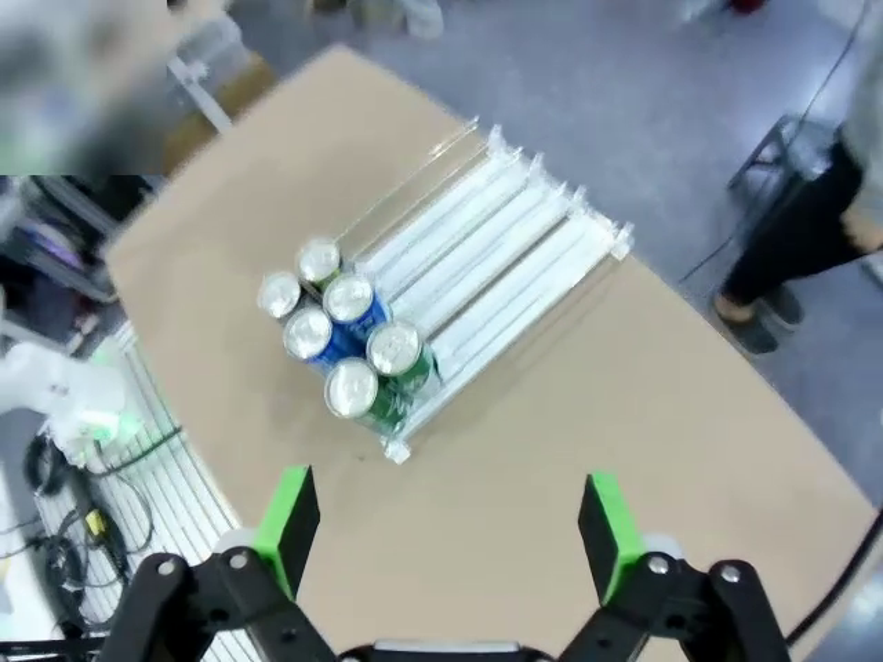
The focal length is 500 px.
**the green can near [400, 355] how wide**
4.7 cm

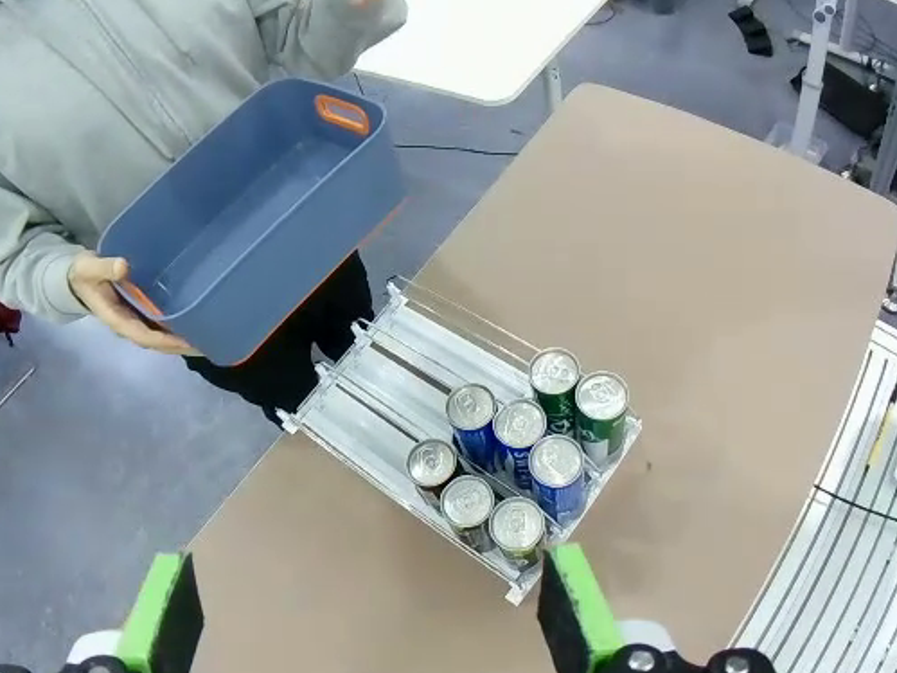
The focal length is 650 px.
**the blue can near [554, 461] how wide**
4.7 cm

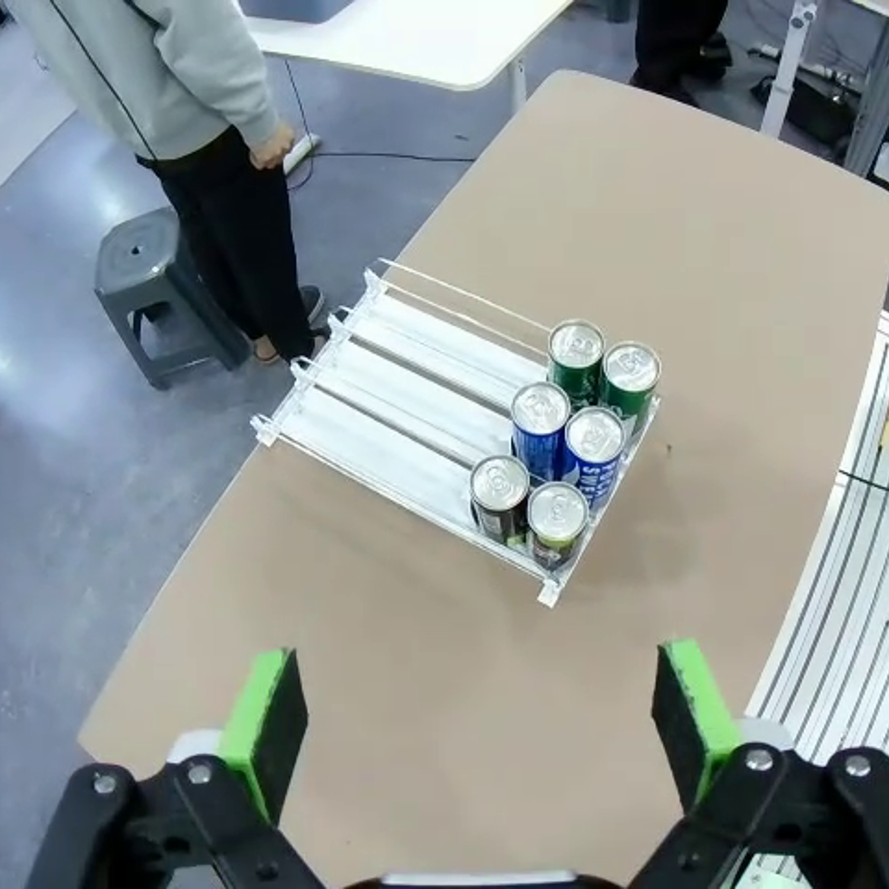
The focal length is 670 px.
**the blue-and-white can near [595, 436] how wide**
4.5 cm

